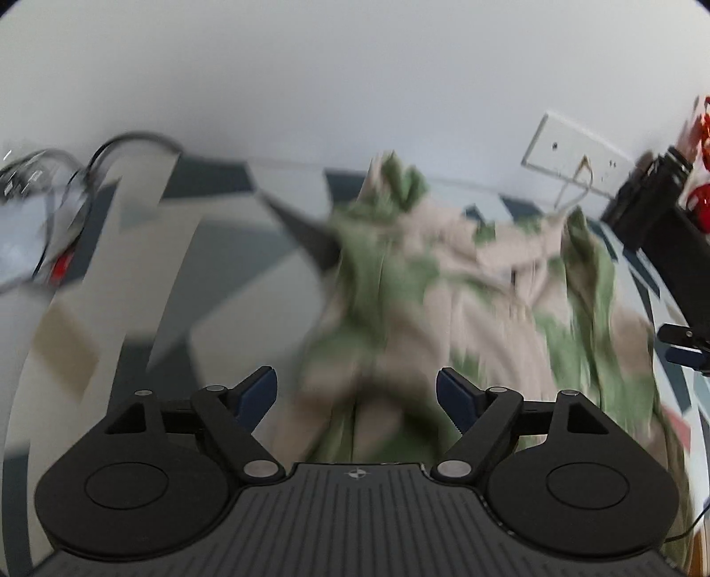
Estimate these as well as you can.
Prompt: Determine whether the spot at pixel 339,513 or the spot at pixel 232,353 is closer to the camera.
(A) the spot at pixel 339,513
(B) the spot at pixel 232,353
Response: A

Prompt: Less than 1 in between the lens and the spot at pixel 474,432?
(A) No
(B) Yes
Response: A

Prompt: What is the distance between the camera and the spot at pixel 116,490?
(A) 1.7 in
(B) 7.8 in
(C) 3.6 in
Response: A

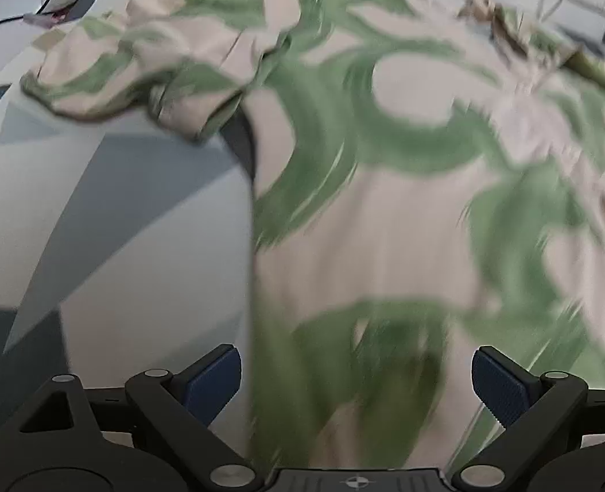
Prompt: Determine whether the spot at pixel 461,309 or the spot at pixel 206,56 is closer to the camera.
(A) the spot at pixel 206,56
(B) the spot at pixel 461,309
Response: B

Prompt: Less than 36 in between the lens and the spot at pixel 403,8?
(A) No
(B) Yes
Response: B

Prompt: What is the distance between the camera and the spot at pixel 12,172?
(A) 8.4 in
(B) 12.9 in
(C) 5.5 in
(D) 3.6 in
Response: A

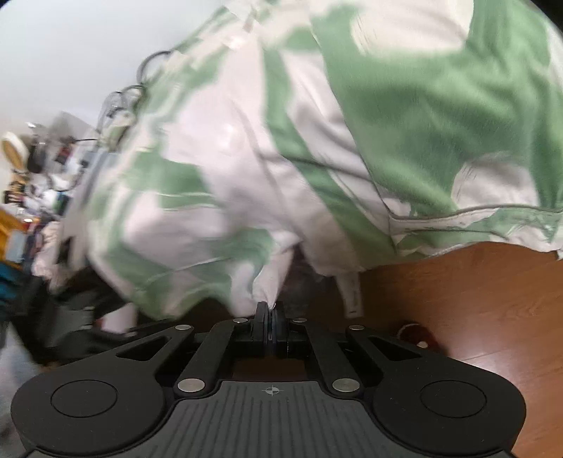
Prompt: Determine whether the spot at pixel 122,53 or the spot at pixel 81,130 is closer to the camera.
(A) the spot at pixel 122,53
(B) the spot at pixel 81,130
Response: A

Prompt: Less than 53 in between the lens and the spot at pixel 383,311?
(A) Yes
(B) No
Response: A

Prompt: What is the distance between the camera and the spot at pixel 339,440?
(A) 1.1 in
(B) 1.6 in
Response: B

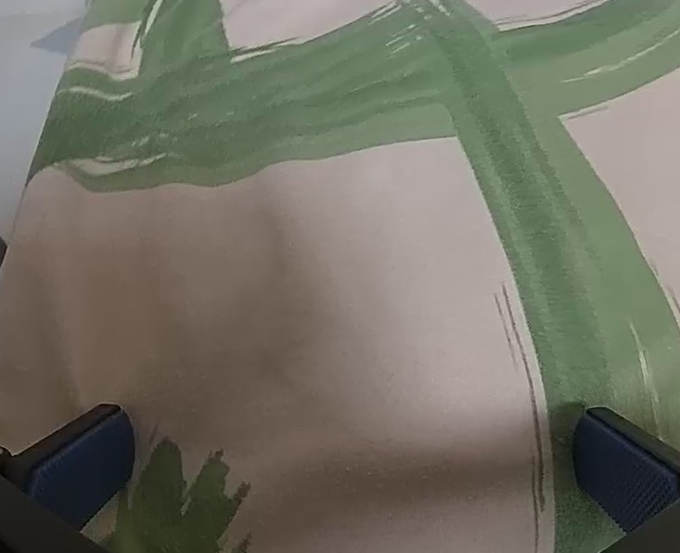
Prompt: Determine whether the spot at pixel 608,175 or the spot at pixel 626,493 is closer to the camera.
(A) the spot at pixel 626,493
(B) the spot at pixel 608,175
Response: A

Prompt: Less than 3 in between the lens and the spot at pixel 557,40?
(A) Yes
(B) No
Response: B

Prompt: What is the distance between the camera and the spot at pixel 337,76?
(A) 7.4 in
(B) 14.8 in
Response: A

